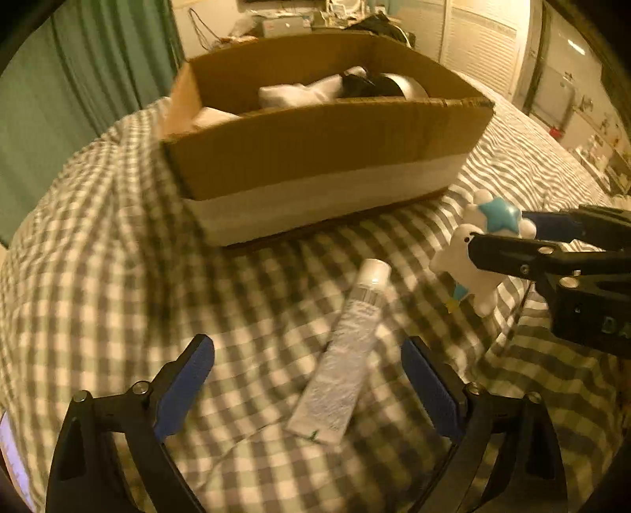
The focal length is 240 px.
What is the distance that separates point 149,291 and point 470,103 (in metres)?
0.251

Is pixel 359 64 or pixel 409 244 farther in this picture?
pixel 359 64

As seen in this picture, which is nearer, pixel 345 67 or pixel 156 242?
pixel 156 242

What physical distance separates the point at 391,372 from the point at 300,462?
78mm

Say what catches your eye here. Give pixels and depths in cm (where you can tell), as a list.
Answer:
- toy (464,264)
- white tube (343,351): 13.3 cm
- box (315,157): 11.4 cm

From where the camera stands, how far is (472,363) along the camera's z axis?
131mm

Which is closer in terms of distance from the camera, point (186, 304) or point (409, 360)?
point (409, 360)

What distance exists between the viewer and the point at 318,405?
12.3 centimetres

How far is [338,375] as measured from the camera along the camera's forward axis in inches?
5.07

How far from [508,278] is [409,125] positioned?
0.149 metres

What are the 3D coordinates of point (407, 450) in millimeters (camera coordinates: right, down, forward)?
(57, 102, 99)

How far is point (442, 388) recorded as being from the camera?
7.0 centimetres

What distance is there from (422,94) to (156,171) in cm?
26.8

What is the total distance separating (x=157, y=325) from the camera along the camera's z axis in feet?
0.480

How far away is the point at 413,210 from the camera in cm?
18.7

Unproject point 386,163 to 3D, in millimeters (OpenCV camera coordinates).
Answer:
(48, -64, 132)

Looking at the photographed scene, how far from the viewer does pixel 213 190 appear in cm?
11.3

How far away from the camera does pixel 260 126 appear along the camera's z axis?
0.295 feet
